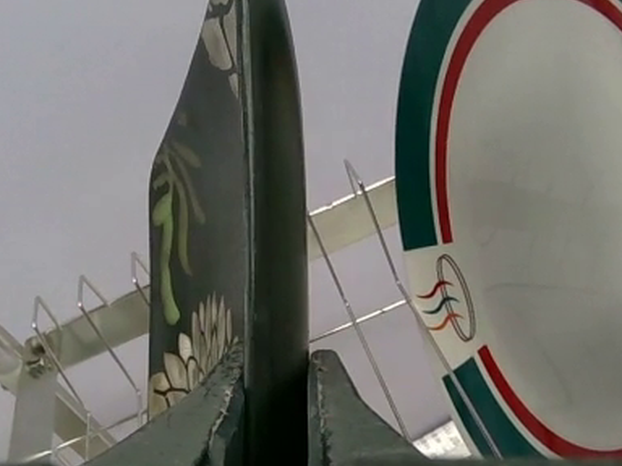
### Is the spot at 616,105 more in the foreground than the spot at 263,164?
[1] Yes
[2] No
2

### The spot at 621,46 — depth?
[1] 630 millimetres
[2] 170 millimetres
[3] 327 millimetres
2

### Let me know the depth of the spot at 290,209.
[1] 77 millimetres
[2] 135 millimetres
2

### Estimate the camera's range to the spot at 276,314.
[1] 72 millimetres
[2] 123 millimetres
2

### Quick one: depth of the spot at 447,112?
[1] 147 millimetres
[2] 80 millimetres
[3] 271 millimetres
3

